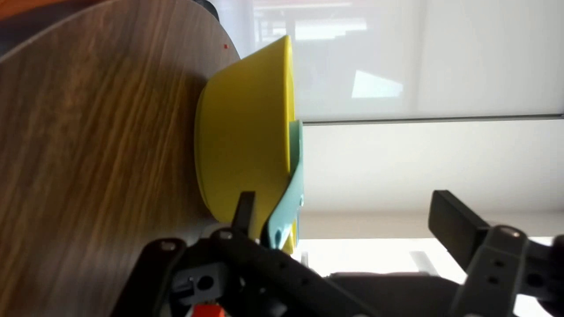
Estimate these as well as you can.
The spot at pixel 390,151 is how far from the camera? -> 6.2 feet or so.
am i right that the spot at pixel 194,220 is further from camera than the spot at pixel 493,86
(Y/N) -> N.
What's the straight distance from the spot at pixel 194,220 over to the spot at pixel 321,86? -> 5.4 feet
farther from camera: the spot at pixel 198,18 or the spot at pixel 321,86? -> The spot at pixel 321,86.
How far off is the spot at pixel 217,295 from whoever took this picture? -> Close to 0.4 feet.
